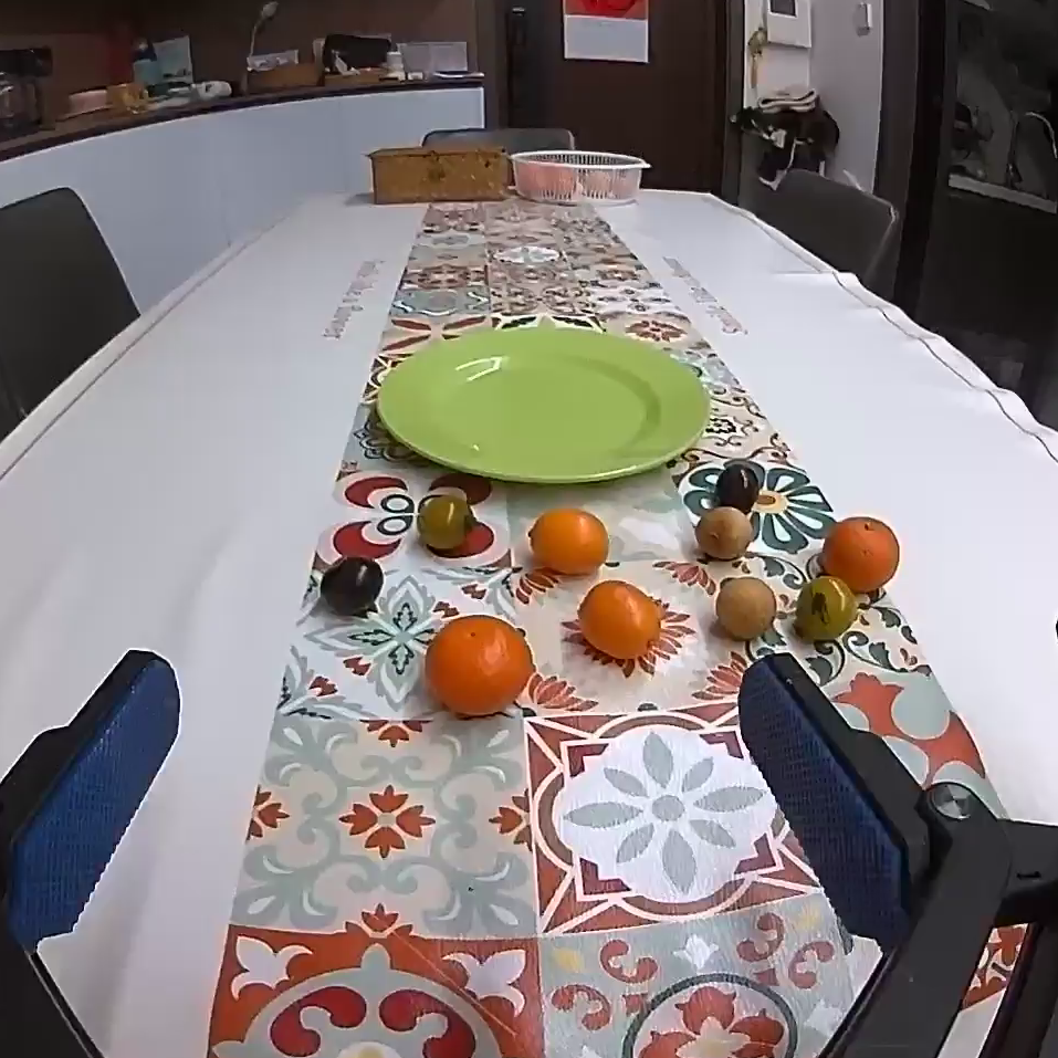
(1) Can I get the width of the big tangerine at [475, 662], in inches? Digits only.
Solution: 1.6
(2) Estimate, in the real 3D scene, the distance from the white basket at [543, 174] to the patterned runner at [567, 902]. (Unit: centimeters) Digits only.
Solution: 121.3
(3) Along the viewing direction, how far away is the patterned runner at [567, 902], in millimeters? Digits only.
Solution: 186
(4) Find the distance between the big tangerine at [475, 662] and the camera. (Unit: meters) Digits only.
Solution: 0.243
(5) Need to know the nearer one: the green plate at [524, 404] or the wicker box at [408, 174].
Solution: green plate
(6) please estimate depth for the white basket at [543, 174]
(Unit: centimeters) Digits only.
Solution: 118.1
